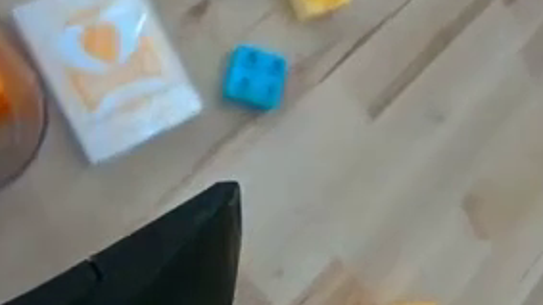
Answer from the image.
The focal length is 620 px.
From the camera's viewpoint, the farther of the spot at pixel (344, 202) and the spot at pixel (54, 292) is the spot at pixel (344, 202).
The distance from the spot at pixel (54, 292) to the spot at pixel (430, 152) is 15 inches.
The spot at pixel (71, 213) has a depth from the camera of 14 inches.
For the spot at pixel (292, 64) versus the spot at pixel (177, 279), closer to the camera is the spot at pixel (177, 279).
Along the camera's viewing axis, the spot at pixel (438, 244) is 17 inches out.
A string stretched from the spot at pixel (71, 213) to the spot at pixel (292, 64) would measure 6 inches.
